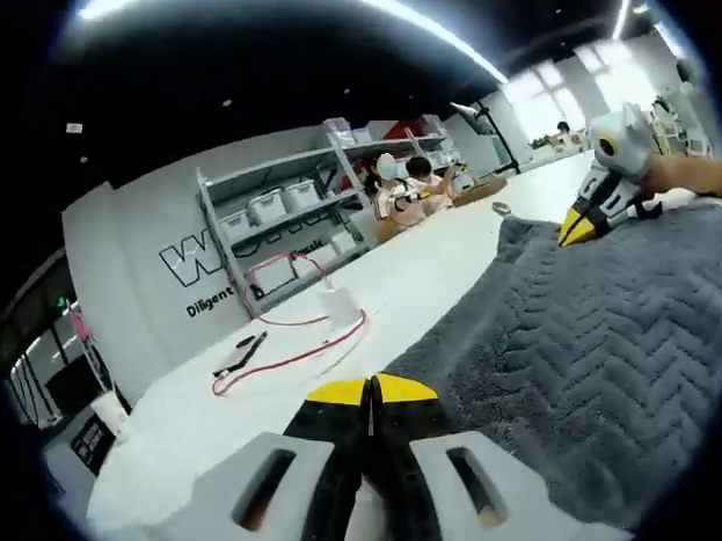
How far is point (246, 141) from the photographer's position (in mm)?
2238

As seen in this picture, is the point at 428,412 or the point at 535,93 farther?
the point at 535,93

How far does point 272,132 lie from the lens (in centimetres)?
243.0

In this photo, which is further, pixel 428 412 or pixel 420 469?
pixel 428 412

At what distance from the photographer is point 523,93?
2950mm

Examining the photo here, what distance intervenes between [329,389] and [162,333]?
2.37 meters

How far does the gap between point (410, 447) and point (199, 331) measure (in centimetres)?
226.0

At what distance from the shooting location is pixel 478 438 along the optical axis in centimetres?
5.2

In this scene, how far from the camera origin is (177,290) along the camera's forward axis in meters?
1.70

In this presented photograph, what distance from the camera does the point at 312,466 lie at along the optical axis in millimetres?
46

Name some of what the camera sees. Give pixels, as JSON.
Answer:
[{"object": "tabletop", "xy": [432, 263]}]

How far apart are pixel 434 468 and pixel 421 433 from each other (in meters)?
0.02

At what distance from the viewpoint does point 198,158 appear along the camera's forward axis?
1943 millimetres

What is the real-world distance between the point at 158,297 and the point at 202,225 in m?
0.78

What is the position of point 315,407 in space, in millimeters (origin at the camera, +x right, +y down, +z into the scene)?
(-17, 50, 79)

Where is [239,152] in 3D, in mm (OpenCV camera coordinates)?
(-1316, -1263, 2179)

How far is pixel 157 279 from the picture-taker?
161.8 cm

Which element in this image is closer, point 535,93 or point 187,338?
point 187,338
